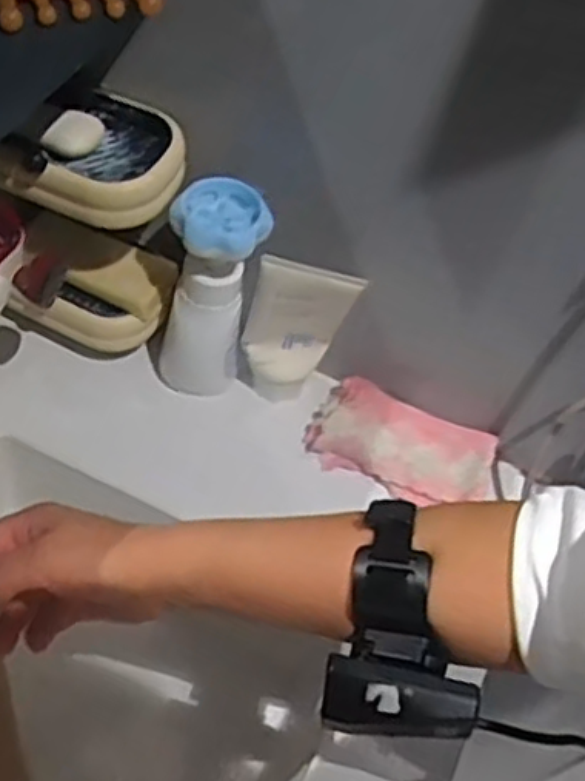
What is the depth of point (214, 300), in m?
0.691
